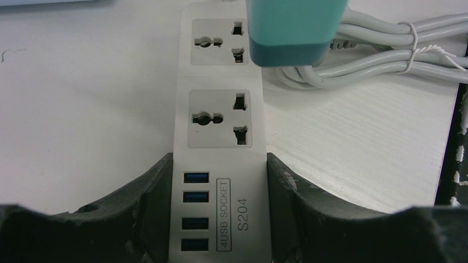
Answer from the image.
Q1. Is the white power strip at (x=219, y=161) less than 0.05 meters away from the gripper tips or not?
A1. Yes

